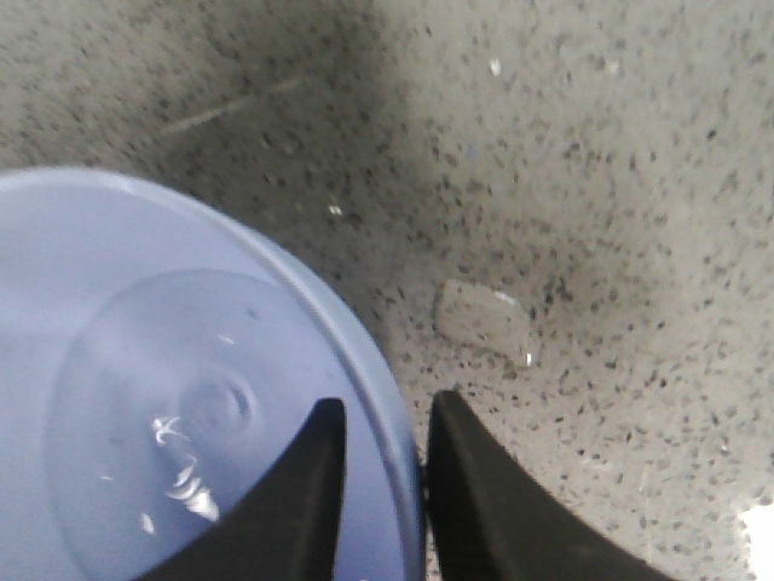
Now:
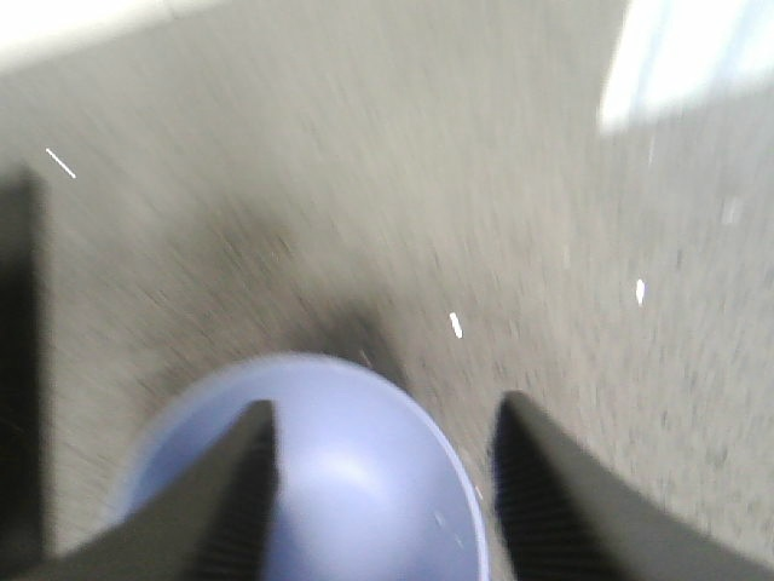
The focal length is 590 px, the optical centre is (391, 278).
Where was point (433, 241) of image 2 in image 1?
out of view
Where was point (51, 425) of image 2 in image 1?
out of view
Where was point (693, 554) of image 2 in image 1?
on the gripper
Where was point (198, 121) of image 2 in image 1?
out of view
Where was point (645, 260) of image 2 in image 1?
out of view
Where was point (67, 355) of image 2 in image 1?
out of view
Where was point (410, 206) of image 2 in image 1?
out of view
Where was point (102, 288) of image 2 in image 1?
out of view
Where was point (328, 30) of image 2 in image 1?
out of view
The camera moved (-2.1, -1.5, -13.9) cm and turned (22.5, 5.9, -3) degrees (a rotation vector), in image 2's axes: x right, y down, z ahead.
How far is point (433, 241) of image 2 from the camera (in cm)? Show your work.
In image 1: out of view, so can't triangulate
Depth by eye ≈ 33.9 cm
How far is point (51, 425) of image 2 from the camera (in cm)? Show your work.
In image 1: out of view, so can't triangulate
Depth by eye ≈ 33.0 cm
